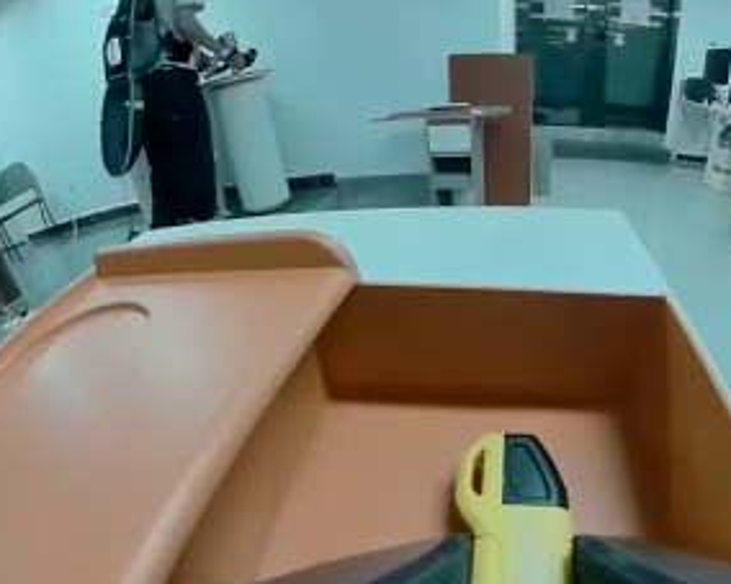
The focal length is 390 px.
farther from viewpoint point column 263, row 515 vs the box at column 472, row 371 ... box at column 472, row 371
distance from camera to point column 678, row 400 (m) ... 0.10
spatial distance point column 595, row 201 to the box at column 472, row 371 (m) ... 3.06
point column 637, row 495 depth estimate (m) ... 0.10
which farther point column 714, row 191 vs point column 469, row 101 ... point column 714, row 191
